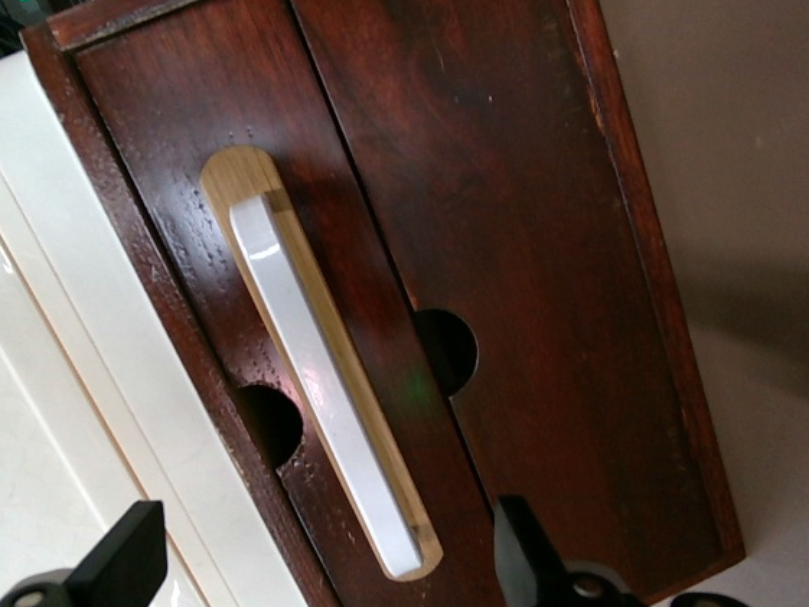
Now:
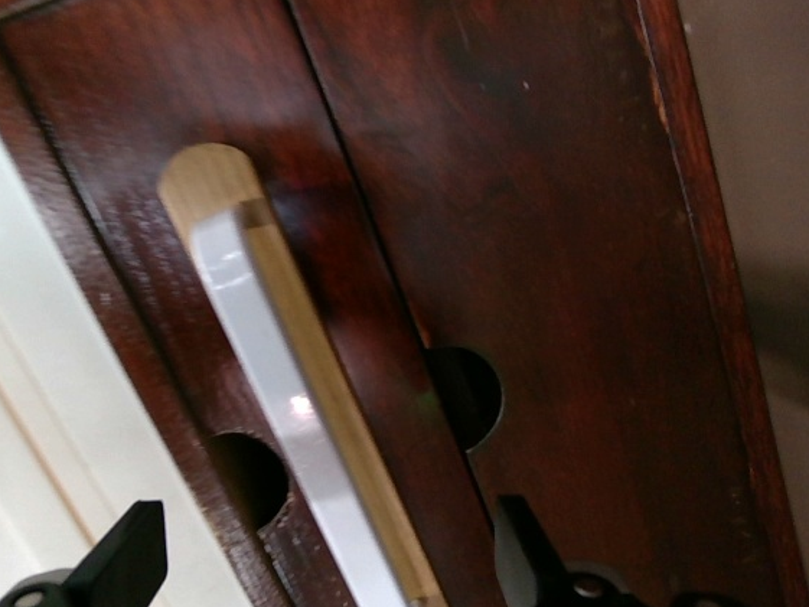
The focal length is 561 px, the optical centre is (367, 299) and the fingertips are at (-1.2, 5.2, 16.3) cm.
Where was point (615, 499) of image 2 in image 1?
[572, 438]
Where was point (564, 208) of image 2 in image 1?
[523, 196]
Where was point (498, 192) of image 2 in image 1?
[470, 183]
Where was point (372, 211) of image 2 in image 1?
[370, 199]
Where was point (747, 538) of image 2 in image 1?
[683, 471]
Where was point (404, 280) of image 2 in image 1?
[396, 255]
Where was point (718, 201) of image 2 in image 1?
[648, 190]
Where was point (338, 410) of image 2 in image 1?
[343, 363]
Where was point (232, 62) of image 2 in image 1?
[258, 81]
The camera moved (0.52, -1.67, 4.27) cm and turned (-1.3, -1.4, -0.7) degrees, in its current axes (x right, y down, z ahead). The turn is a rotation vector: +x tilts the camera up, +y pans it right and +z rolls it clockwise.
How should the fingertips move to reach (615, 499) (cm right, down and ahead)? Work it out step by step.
In image 1: (572, 438)
Lens distortion: small
With the camera's turn undone = (572, 438) rotated by (1.3, 1.4, 0.7) degrees = (585, 428)
Disparity in y = 428 - 499 = -71 px
Pixels from centre = 428 - 299 = 129 px
Depth = (focal length × move down - pixels from centre × move ahead) / disparity = (561 × (-1.67) - 129 × 4.27) / (-71) = (-936.87 - 550.83) / (-71) = -1487.7 / (-71) = 21.0 cm
Right of the camera = (x - centre x) × depth / focal length = (615 - 367) × 21.0 / 561 = 9.3 cm
Down from the camera = (y - centre y) × depth / focal length = (499 - 299) × 21.0 / 561 = 7.5 cm
Offset = (right, down, depth) - fingertips = (9.3, 7.5, 21.0) - (-1.2, 5.2, 16.3) = (10.5, 2.3, 4.7) cm
Between the fingers? no
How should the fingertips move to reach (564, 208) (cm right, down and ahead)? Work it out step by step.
In image 1: (523, 196)
Lens distortion: small
With the camera's turn undone = (523, 196) rotated by (1.3, 1.4, 0.7) degrees = (540, 184)
Disparity in x = 540 - 564 = -24 px
Pixels from centre = 540 - 367 = 173 px
Depth = (focal length × move right - pixels from centre × move ahead) / disparity = (561 × 0.52 - 173 × 4.27) / (-24) = (291.72 - 738.71) / (-24) = -446.99 / (-24) = 18.6 cm
Right of the camera = (x - centre x) × depth / focal length = (564 - 367) × 18.6 / 561 = 6.5 cm
Down from the camera = (y - centre y) × depth / focal length = (208 - 299) × 18.6 / 561 = -3.0 cm
Offset = (right, down, depth) - fingertips = (6.5, -3.0, 18.6) - (-1.2, 5.2, 16.3) = (7.7, -8.2, 2.3) cm
Between the fingers? no
